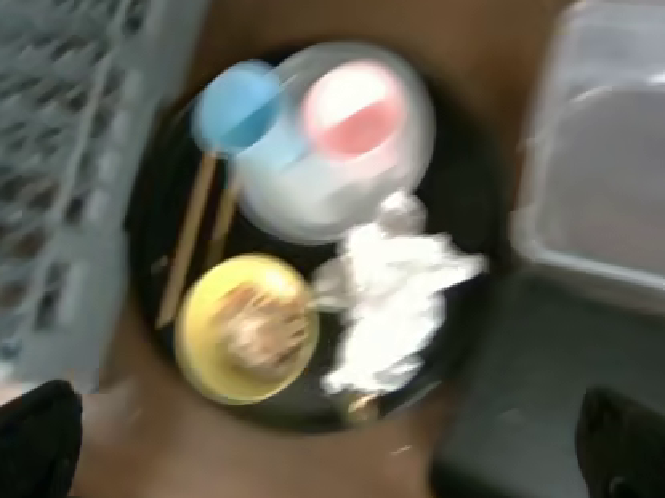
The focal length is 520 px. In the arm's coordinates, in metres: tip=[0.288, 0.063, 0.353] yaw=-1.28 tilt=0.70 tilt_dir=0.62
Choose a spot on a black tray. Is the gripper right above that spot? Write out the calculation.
Black tray: at (460, 191)
Where the gripper would land: (440, 357)
Gap right in the image ≈ 0.024 m
Gap up in the image ≈ 0.142 m
Image right, in the arm's axes = (cos(yaw), sin(yaw)) = (cos(-1.28), sin(-1.28)) = (0.287, -0.958)
Image up, in the arm's axes = (-sin(yaw), cos(yaw)) = (0.958, 0.287)
Move = gap right · image right + gap up · image up = 0.024 · (0.287, -0.958) + 0.142 · (0.958, 0.287) = (0.143, 0.018) m
Target = tip + move = (0.288, 0.063) + (0.143, 0.018) = (0.431, 0.081) m
Length of the move = √(0.143² + 0.018²) = 0.144 m
Lined up (within 0.02 m)? 0.144 ≥ 0.02, so no
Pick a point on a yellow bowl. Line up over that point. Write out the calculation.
Yellow bowl: at (236, 388)
Where the gripper would land: (440, 357)
Gap right in the image ≈ -0.174 m
Gap up in the image ≈ -0.028 m
Image right, in the arm's axes = (cos(yaw), sin(yaw)) = (cos(-1.28), sin(-1.28)) = (0.287, -0.958)
Image up, in the arm's axes = (-sin(yaw), cos(yaw)) = (0.958, 0.287)
Move = gap right · image right + gap up · image up = -0.174 · (0.287, -0.958) + (-0.028) · (0.958, 0.287) = (-0.077, 0.159) m
Target = tip + move = (0.288, 0.063) + (-0.077, 0.159) = (0.211, 0.222) m
Length of the move = √((-0.077)² + 0.159²) = 0.177 m
Lined up already (within 0.02 m)? 0.177 ≥ 0.02, so no
